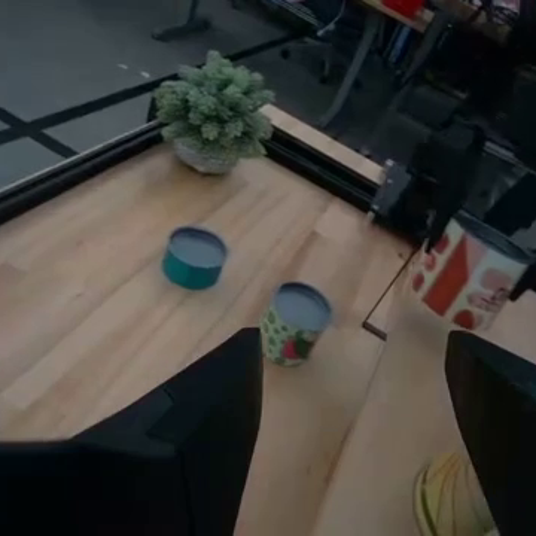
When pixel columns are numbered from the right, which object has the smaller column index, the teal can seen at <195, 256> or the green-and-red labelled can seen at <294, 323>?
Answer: the green-and-red labelled can
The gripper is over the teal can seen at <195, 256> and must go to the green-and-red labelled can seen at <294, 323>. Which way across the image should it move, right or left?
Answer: right
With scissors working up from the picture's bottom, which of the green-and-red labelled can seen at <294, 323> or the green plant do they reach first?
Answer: the green-and-red labelled can
